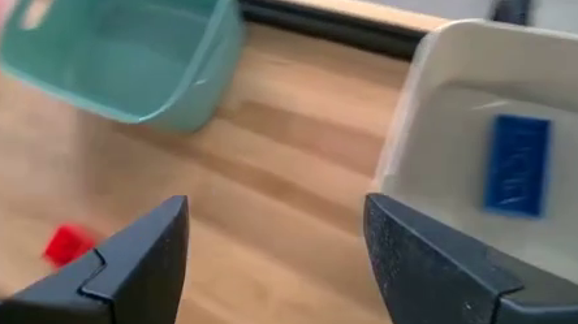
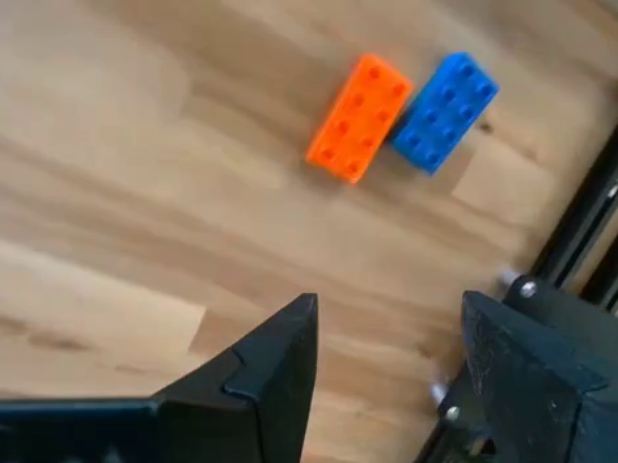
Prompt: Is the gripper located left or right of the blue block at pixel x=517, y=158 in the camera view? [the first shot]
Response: Left.

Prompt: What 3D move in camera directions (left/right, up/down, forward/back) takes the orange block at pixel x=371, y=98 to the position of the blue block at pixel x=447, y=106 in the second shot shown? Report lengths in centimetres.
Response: 4.3 centimeters to the right, 0.0 centimeters down, 1.2 centimeters forward.

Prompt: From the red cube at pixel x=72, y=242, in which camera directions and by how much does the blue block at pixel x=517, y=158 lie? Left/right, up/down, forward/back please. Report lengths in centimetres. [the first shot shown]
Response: 32.8 centimeters to the right, 7.7 centimeters up, 8.6 centimeters back.

